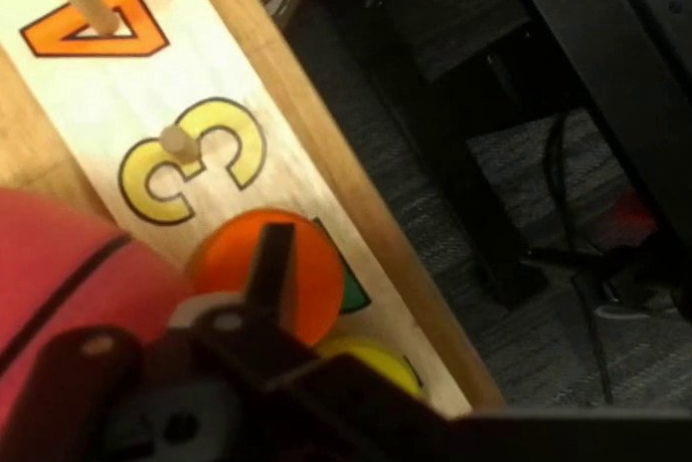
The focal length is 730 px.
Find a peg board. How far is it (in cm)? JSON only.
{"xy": [143, 80], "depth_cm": 19.9}
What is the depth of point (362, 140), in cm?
112.7
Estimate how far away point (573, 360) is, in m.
1.157
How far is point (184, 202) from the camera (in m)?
0.199
